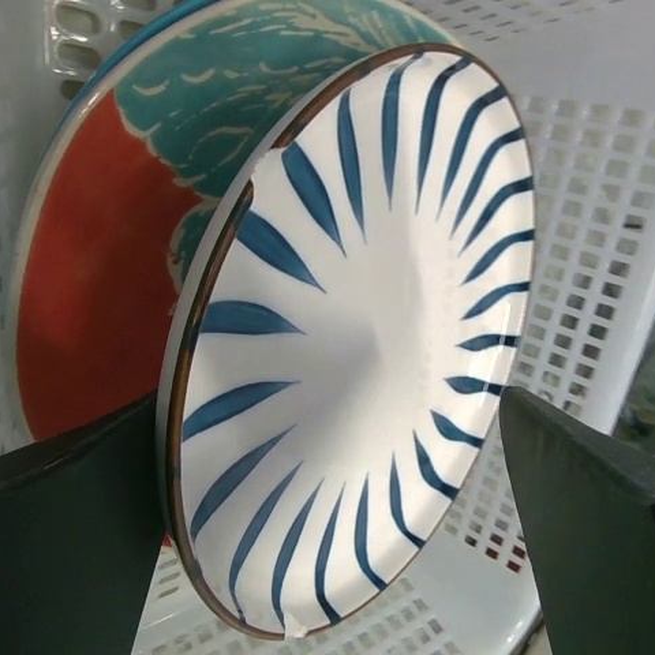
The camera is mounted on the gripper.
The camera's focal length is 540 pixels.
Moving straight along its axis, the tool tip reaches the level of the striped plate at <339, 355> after 1.7 centimetres.
